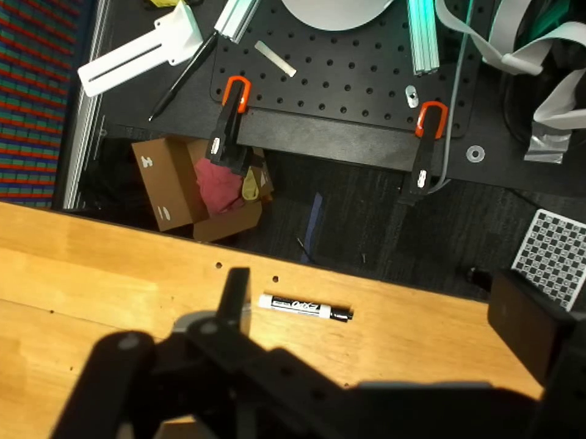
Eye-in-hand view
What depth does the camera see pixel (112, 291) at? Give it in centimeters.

Roughly 63.7 centimeters from the viewpoint.

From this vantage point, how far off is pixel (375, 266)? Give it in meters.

1.579 meters or so.

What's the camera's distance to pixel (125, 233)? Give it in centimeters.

62.8 centimeters or so.

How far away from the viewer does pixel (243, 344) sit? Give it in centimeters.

About 10.7 centimeters.

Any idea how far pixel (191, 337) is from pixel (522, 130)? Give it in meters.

Around 0.503 meters.

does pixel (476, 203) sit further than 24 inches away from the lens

yes

